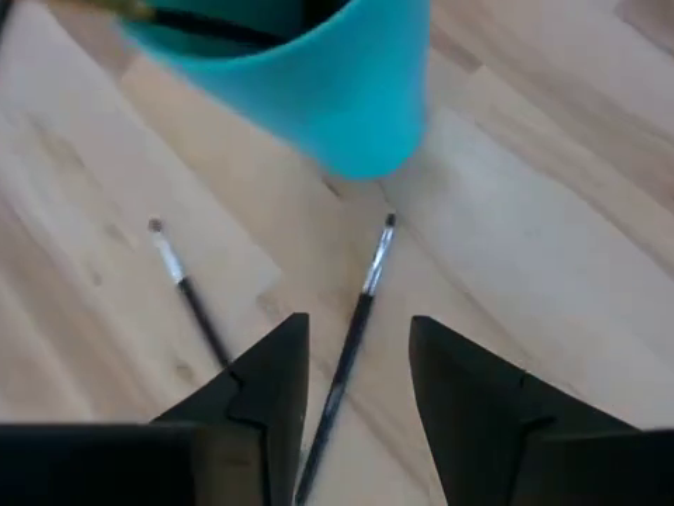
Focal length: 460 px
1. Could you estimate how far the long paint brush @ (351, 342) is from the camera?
roughly 207 mm
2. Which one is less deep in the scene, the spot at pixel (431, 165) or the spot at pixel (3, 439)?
the spot at pixel (3, 439)
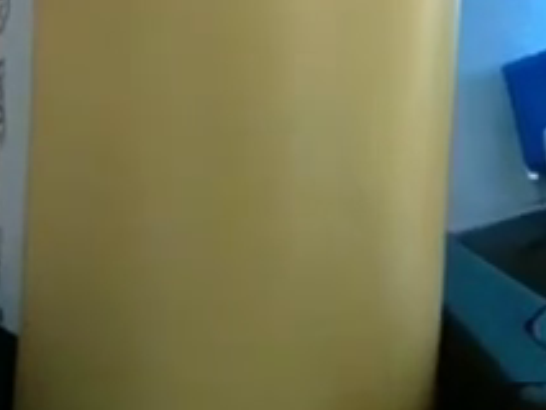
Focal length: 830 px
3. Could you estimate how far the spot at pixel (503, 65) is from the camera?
roughly 3149 mm
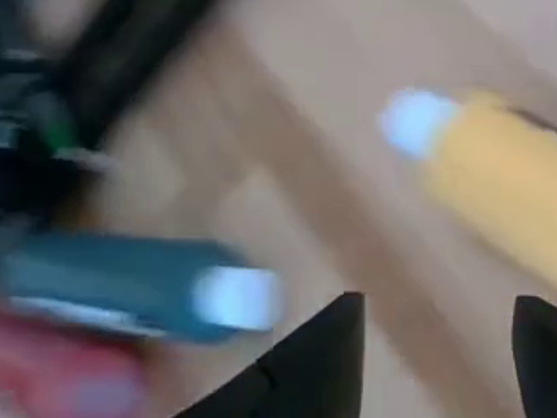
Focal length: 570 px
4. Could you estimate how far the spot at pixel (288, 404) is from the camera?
roughly 64 mm
